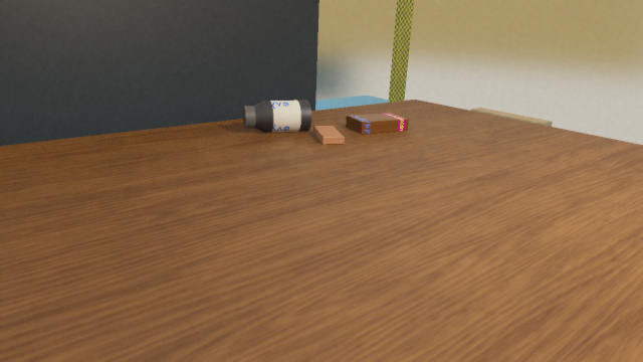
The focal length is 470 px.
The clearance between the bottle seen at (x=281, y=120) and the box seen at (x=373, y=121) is 6 centimetres.
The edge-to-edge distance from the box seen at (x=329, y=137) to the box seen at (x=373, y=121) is 3 centimetres.
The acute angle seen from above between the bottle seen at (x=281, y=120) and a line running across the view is 18°.
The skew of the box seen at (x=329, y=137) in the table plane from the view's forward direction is 12°.
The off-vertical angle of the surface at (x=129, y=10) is 0°.
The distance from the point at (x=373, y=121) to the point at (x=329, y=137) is 10 centimetres.
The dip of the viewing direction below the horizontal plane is 19°.
